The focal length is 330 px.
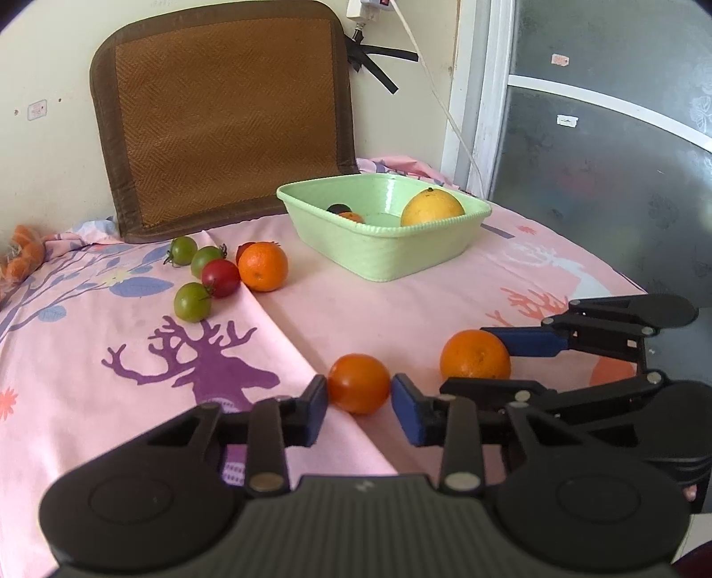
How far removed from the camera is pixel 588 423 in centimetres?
10.0

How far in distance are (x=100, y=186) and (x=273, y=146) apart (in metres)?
0.269

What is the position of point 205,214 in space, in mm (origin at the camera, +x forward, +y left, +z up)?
(384, 206, 119)

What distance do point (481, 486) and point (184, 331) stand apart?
20.7 centimetres

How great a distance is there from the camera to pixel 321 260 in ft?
0.974

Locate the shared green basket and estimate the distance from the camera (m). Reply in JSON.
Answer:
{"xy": [383, 262], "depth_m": 0.256}

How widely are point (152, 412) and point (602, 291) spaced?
418 millimetres

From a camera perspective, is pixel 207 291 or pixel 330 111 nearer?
pixel 207 291

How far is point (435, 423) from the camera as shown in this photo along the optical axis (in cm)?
10.4

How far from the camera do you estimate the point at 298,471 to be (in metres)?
0.134

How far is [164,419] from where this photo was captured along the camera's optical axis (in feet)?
0.474

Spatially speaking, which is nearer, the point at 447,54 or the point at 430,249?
the point at 430,249

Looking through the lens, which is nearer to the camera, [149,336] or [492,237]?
[149,336]

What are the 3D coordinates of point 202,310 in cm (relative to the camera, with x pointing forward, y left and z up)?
(20.8, 11.0, -0.3)

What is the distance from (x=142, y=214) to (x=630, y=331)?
0.534 meters

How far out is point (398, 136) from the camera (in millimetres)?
583

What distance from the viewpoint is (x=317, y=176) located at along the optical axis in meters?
0.503

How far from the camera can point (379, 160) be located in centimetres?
56.6
